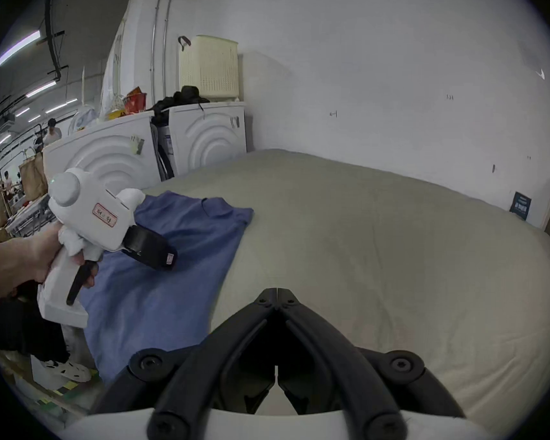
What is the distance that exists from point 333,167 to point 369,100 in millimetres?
431

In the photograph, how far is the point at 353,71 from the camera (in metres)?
0.688

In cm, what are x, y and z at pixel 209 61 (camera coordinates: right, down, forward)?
(-41.7, -96.8, 79.5)

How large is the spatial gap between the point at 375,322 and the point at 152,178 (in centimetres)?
97.8

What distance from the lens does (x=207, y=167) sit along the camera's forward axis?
837 millimetres

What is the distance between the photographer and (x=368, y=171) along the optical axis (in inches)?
30.73

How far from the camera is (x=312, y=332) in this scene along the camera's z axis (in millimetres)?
65

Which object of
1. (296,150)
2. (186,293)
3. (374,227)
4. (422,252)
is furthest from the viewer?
(296,150)

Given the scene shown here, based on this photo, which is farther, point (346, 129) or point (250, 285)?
point (346, 129)

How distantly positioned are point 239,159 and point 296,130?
1.404ft

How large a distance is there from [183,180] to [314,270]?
65.3cm

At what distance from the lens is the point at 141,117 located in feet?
1.941

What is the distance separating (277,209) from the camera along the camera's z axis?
0.457m

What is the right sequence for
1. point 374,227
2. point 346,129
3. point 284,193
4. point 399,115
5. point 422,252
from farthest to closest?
point 346,129 → point 399,115 → point 284,193 → point 374,227 → point 422,252

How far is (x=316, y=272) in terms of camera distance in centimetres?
28.1

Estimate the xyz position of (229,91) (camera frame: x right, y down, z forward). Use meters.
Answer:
(-0.315, -0.865, 1.014)

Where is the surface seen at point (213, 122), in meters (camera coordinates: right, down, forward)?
(-0.360, -0.561, 0.920)

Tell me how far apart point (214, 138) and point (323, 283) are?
1.010m

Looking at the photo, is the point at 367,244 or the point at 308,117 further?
the point at 308,117

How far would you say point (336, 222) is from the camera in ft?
1.308

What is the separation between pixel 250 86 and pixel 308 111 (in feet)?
1.695

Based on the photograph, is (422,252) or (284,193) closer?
(422,252)

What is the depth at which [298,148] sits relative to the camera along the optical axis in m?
1.120
